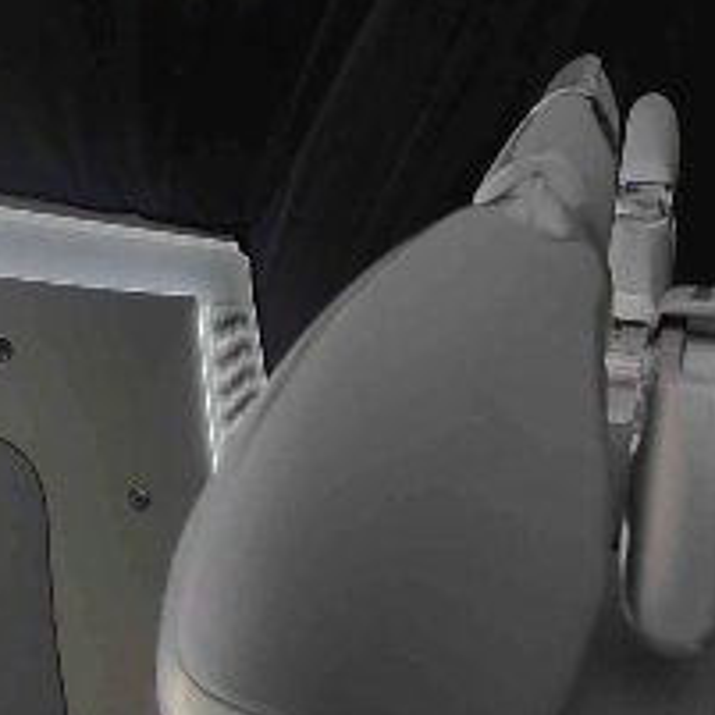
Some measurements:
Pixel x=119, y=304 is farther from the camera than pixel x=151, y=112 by 0.22 m.
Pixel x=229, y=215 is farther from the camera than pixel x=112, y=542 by 0.52 m.
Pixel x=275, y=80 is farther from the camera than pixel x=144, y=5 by 0.30 m.
